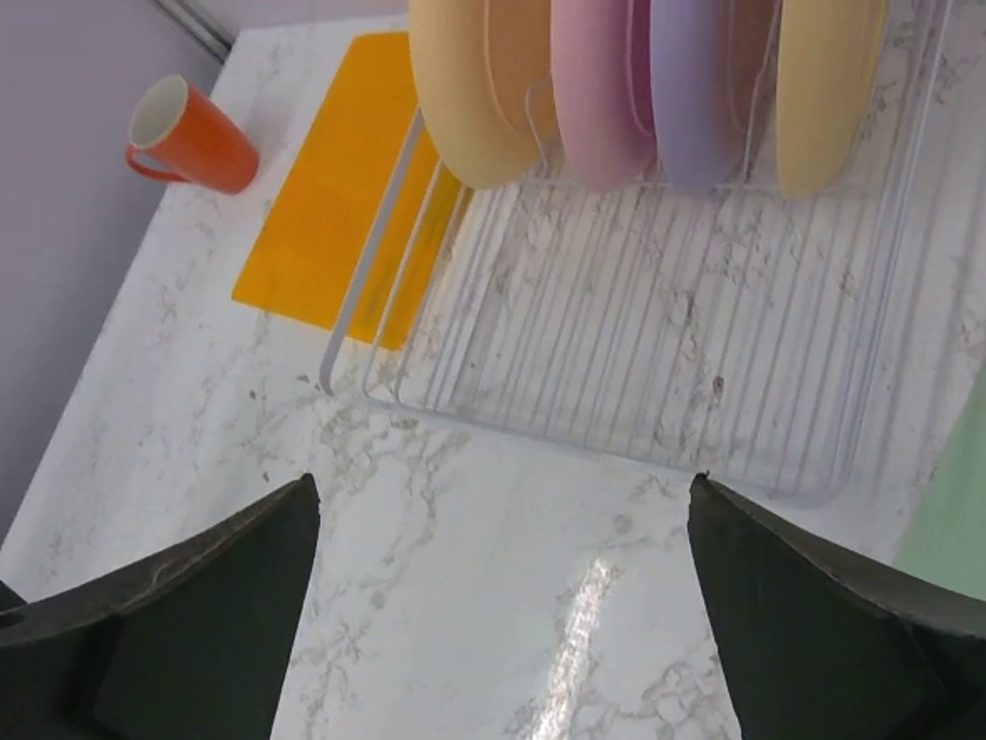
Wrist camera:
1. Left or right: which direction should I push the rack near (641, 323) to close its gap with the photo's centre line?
left
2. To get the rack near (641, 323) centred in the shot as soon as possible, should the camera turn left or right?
right
